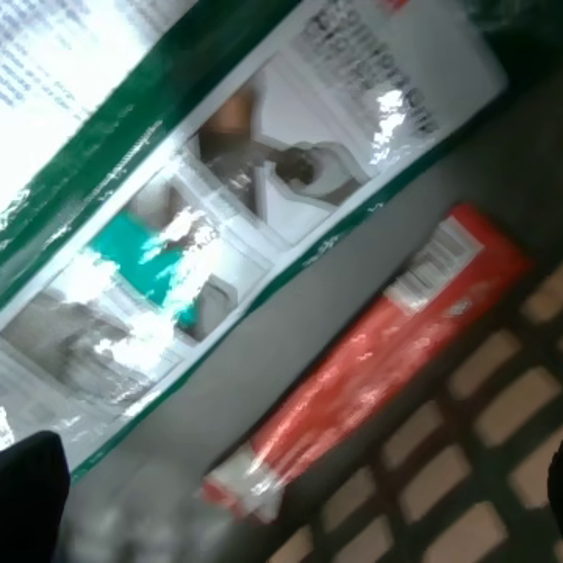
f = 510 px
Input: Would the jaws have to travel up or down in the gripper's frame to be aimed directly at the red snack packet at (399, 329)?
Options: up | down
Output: down
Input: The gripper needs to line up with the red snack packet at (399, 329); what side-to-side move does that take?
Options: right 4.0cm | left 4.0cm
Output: right 4.0cm
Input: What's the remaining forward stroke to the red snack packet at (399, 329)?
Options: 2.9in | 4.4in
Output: 4.4in
